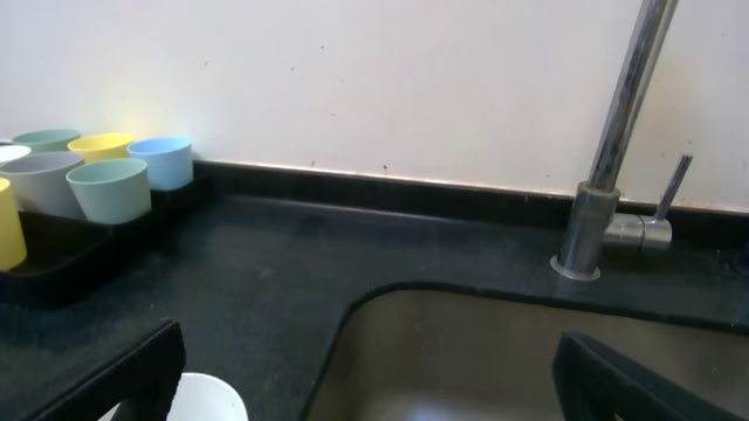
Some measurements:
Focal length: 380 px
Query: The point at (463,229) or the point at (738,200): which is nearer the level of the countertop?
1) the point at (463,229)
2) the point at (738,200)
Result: 1)
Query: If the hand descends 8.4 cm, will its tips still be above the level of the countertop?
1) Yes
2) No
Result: 1)
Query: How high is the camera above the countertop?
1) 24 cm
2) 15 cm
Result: 1)
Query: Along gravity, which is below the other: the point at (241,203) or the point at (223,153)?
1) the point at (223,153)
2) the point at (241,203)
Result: 2)
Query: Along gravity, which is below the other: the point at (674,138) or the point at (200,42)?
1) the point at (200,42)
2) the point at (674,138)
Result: 2)
